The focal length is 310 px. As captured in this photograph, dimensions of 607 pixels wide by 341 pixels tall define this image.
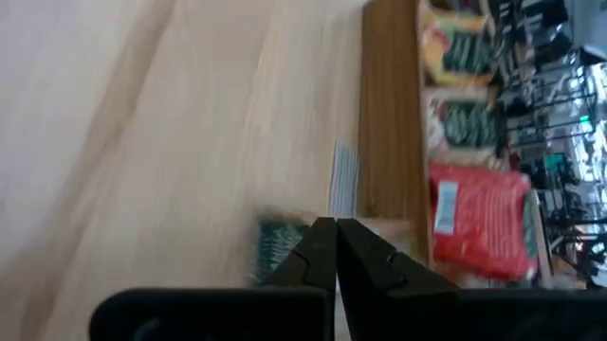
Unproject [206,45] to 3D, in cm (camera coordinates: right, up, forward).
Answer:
(-4.5, 5.7, 13.8)

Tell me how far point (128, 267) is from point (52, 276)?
2.0cm

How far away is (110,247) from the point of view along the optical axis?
0.320 feet

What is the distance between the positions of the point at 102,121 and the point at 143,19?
1.78 inches

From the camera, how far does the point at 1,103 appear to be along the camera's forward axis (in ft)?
0.27

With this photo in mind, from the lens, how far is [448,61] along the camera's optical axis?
237mm

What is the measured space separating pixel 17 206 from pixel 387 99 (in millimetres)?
204

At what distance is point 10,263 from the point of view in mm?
80

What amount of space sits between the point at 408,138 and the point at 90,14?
173 millimetres

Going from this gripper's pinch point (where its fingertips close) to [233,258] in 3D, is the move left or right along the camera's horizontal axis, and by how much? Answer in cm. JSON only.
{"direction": "left", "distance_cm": 4.2}

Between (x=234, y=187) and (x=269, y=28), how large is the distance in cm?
9.6

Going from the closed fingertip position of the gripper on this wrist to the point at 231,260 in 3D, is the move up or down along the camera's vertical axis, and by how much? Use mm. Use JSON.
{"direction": "down", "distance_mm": 19}

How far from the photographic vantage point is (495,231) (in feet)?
0.60

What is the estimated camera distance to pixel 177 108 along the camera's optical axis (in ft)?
0.40

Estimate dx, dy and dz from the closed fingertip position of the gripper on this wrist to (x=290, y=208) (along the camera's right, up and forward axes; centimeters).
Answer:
(-1.8, -0.1, 5.7)

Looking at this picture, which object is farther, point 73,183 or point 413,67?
point 413,67

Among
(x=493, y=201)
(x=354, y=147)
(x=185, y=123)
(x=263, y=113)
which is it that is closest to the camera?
(x=185, y=123)

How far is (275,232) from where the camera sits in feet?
0.51

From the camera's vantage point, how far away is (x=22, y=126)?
0.280ft

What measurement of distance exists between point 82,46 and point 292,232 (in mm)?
118

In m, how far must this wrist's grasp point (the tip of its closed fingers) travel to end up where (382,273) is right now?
0.04

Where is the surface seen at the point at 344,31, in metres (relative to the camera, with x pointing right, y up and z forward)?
(0.032, 0.113, 0.245)

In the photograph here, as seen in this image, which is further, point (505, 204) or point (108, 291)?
point (505, 204)

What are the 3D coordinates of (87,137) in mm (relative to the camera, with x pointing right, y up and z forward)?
(-70, 11, 97)

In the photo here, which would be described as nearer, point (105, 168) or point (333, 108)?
point (105, 168)

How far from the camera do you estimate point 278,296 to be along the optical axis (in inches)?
1.37

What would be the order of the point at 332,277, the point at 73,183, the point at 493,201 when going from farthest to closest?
the point at 493,201 → the point at 73,183 → the point at 332,277
